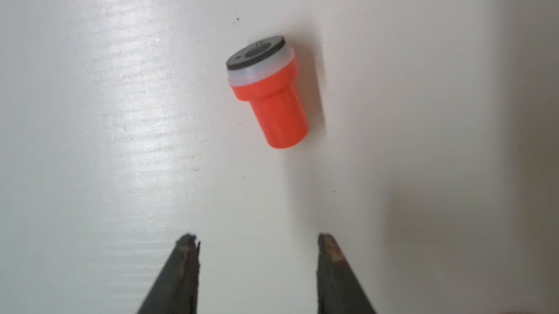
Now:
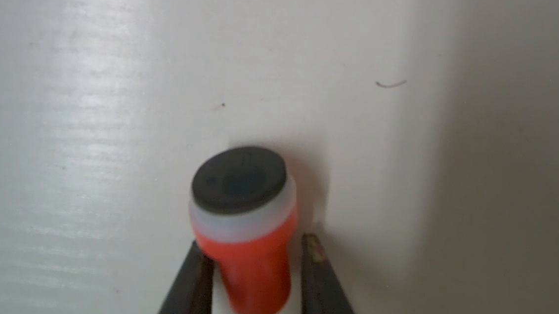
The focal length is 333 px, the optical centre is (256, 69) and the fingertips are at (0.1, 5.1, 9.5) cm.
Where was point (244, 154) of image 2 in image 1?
[258, 42]
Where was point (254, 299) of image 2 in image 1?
[282, 131]
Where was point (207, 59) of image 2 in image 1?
out of view
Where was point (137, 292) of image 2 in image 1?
[210, 168]
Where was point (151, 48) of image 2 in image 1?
out of view
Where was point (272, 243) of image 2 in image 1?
[282, 82]
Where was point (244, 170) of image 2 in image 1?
[257, 46]
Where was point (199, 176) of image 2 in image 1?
[230, 59]
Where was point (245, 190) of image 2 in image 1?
[258, 52]
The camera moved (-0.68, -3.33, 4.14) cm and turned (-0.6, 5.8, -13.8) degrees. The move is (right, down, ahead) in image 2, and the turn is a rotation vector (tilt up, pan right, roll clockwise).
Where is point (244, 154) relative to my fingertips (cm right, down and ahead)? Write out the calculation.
In image 1: (258, 42)
Lens distortion: small
With the camera's turn undone = (258, 42) rotated by (0.6, -5.8, 13.8) degrees = (231, 36)
Shift in y = 36 - 154 = -118 px
Pixels from centre = 36 - 69 = -33 px
Depth = (focal length × move down - pixels from centre × move ahead) / shift = (333 × (-3.33) - (-33) × 4.14) / (-118) = (-1108.89 - (-136.62)) / (-118) = -972.27 / (-118) = 8.2 cm
Right of the camera = (x - centre x) × depth / focal length = (244 - 256) × 8.2 / 333 = -0.3 cm
Down from the camera = (y - centre y) × depth / focal length = (154 - 69) × 8.2 / 333 = 2.1 cm
From the fingertips = (right, down, depth) - fingertips = (-0.3, 2.1, 8.2) - (0.1, 5.1, 9.5) = (-0.4, -3.0, -1.3) cm
Would the fingertips close on that exact spot? no
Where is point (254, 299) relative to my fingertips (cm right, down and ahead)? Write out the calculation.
In image 1: (282, 131)
Lens distortion: small
With the camera's turn undone = (282, 131) rotated by (0.6, -5.8, 13.8) degrees = (233, 128)
Shift in y = 128 - 299 = -171 px
Pixels from centre = 128 - 69 = 59 px
Depth = (focal length × move down - pixels from centre × move ahead) / shift = (333 × (-3.33) - 59 × 4.14) / (-171) = (-1108.89 - 244.26) / (-171) = -1353.15 / (-171) = 7.9 cm
Right of the camera ≈ -0.1 cm
Down from the camera ≈ 5.1 cm
From the fingertips = (right, down, depth) - fingertips = (-0.1, 5.1, 7.9) - (0.1, 5.1, 9.5) = (-0.2, 0.0, -1.6) cm
Would the fingertips close on that exact spot? yes
